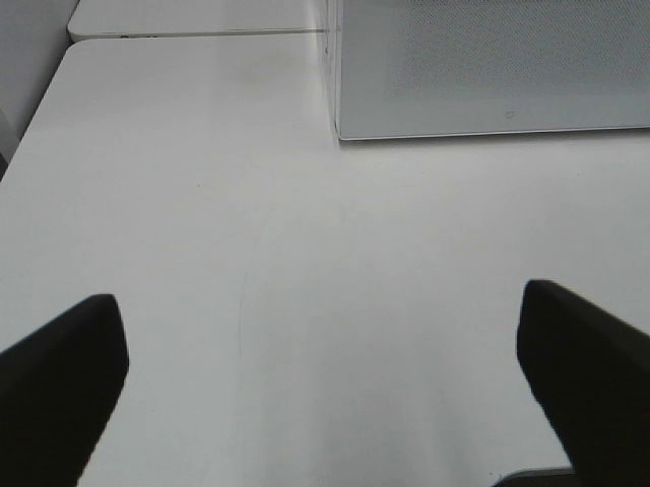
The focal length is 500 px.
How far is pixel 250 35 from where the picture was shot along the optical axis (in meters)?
0.695

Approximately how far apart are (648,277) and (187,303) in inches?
15.32

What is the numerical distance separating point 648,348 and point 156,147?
20.58 inches

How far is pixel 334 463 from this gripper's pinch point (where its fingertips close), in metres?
0.250

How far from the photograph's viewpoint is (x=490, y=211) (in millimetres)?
479

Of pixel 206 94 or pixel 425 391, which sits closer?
pixel 425 391

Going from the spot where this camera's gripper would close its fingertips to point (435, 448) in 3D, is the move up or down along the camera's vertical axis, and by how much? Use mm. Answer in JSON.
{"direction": "down", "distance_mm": 122}

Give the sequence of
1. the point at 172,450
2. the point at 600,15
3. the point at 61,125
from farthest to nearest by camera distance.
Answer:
the point at 61,125 > the point at 600,15 > the point at 172,450

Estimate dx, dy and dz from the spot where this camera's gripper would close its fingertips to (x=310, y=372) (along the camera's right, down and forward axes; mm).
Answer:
(-10, 82, 255)

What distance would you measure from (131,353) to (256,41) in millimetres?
460

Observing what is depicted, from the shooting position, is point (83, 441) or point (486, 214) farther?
point (486, 214)

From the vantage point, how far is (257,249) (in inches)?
17.78

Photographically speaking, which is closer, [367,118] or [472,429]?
[472,429]

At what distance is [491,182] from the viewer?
0.504 meters

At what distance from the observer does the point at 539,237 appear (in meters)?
0.458

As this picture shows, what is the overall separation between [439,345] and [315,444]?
0.120m

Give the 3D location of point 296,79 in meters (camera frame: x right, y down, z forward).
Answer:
(-0.034, -0.176, 0.624)

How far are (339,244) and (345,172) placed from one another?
0.093 metres

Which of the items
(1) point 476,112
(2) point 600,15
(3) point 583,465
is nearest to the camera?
(3) point 583,465

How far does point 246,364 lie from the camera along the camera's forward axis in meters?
0.380

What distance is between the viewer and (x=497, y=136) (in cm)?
55.0

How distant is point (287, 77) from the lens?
2.059ft

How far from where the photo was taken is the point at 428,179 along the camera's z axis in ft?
1.667

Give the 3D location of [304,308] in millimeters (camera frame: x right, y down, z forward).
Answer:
(-16, 72, 411)

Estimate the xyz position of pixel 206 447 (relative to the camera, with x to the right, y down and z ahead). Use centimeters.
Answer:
(-7.9, 15.3, 34.1)

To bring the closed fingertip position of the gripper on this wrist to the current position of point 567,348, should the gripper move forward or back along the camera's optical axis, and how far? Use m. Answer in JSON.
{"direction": "back", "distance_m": 0.018}
